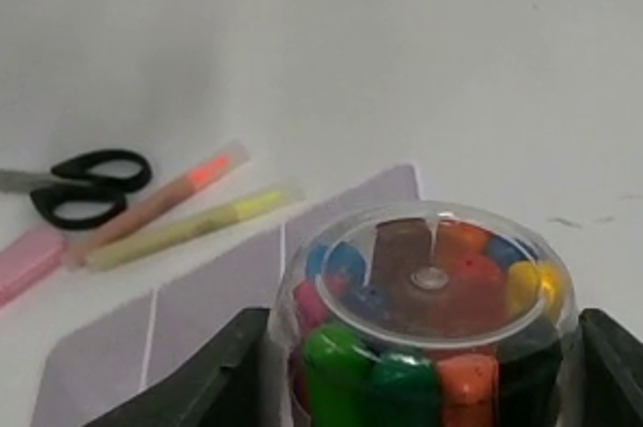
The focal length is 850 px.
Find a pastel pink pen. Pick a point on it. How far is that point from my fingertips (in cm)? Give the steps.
Where the fingertips would meet: pixel (422, 338), depth ≈ 14.9 cm
Pastel pink pen: pixel (203, 173), depth ≈ 48.4 cm
Forward = object depth − fingertip depth = 48.4 − 14.9 = 33.5 cm
Right of the fingertips ≈ -13.1 cm
Down from the fingertips ≈ -4.5 cm
Total distance = √(forward² + right² + down²) = √(33.5² + (-13.1)² + (-4.5)²) = 36.3 cm
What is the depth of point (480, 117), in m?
0.516
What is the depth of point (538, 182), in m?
0.468
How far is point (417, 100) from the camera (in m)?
0.533
